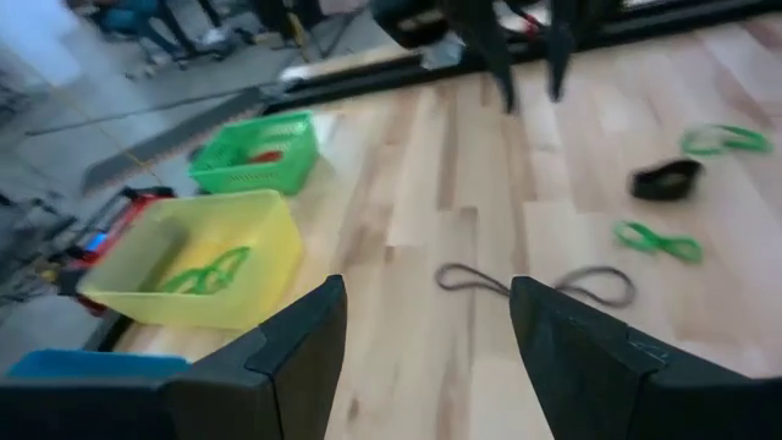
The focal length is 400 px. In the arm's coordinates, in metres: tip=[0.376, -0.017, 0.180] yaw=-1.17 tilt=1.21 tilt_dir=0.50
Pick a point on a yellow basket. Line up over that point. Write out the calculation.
Yellow basket: at (186, 230)
Where the gripper would land: below the image
Gap right in the image ≈ -0.310 m
Gap up in the image ≈ 0.277 m
Image right, in the arm's axes = (cos(yaw), sin(yaw)) = (cos(-1.17), sin(-1.17)) = (0.390, -0.921)
Image up, in the arm's axes = (-sin(yaw), cos(yaw)) = (0.921, 0.390)
Move = gap right * image right + gap up * image up = -0.310 * (0.390, -0.921) + 0.277 * (0.921, 0.390) = (0.134, 0.394) m
New position = tip + move = (0.376, -0.017) + (0.134, 0.394) = (0.510, 0.377) m
Distance to move = sqrt(0.134^2 + 0.394^2) = 0.416 m
Lined up before the move (within 0.02 m)? 0.416 >= 0.02, so no
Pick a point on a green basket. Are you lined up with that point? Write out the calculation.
Green basket: at (224, 171)
Where the gripper would land: below the image
Gap right in the image ≈ -0.256 m
Gap up in the image ≈ 0.329 m
Image right, in the arm's axes = (cos(yaw), sin(yaw)) = (cos(-1.17), sin(-1.17)) = (0.390, -0.921)
Image up, in the arm's axes = (-sin(yaw), cos(yaw)) = (0.921, 0.390)
Move = gap right * image right + gap up * image up = -0.256 * (0.390, -0.921) + 0.329 * (0.921, 0.390) = (0.203, 0.364) m
New position = tip + move = (0.376, -0.017) + (0.203, 0.364) = (0.579, 0.347) m
Distance to move = sqrt(0.203^2 + 0.364^2) = 0.417 m
Lined up (within 0.02 m)? 0.417 >= 0.02, so no
